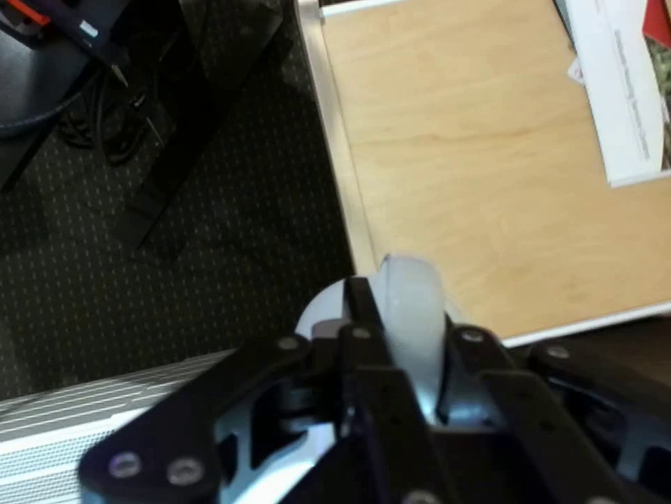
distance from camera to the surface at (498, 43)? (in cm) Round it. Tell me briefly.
Looks like 51 cm.
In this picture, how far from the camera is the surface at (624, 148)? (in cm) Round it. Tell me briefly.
Close to 50 cm.
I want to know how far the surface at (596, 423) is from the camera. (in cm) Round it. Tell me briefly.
It's roughly 11 cm from the lens.
